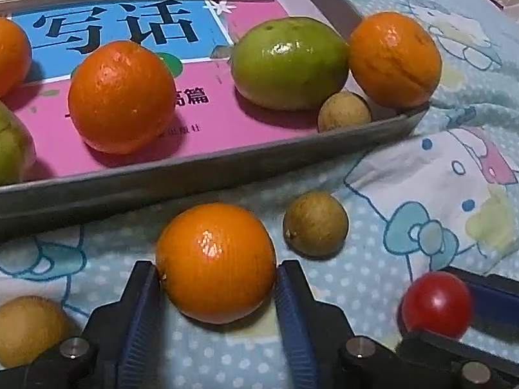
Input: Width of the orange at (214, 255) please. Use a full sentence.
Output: The orange at (214, 255) is approximately 3.5 centimetres in width.
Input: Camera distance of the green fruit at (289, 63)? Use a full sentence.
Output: The depth of the green fruit at (289, 63) is 15.2 centimetres.
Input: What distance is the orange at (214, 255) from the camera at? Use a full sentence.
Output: The camera is separated from the orange at (214, 255) by 10.8 centimetres.
